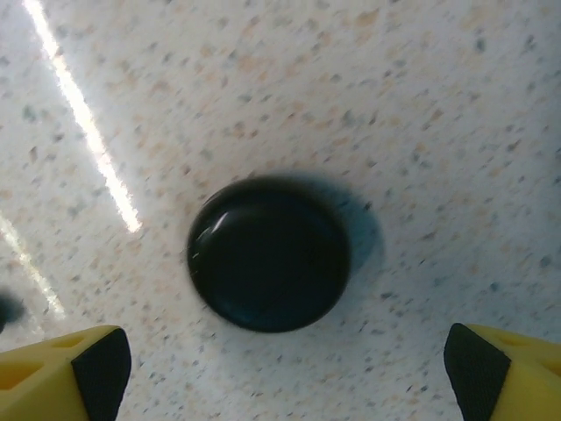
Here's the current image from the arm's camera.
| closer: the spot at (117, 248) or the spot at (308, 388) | The spot at (117, 248) |
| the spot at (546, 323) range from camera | 12.2 cm |
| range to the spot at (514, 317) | 12.2 cm |
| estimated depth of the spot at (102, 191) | 11.0 cm |
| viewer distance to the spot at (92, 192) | 11.0 cm |
